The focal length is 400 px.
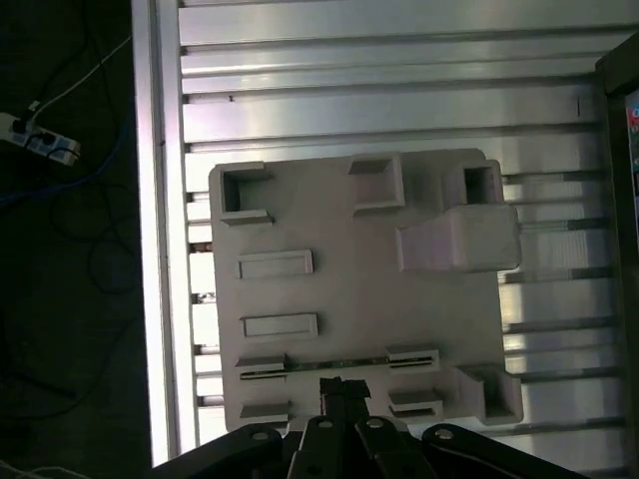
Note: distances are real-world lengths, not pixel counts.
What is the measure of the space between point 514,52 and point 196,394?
0.38 metres

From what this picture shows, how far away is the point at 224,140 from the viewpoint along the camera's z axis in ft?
1.03

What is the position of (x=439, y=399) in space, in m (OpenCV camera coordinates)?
(0.087, 0.111, 0.282)

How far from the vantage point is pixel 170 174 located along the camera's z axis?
12.28 inches

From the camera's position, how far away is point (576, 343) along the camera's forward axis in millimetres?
312

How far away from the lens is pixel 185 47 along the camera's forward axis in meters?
0.32

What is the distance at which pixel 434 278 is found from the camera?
0.31m

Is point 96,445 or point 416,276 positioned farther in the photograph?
point 96,445

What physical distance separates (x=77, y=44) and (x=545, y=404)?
55.94 inches

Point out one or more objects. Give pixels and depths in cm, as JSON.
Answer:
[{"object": "grey holder plate", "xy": [369, 289], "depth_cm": 30.3}, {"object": "white power strip", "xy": [40, 140], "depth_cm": 110.8}]

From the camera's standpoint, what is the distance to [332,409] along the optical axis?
0.434 feet

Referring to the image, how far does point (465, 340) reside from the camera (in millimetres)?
305

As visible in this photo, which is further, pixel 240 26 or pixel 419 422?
pixel 240 26

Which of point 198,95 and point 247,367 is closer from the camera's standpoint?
point 247,367

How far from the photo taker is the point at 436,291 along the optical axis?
1.002ft

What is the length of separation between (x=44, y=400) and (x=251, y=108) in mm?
1203

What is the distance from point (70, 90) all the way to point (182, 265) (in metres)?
1.14

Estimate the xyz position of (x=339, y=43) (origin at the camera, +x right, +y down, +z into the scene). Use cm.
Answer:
(1.8, -16.4, 31.9)
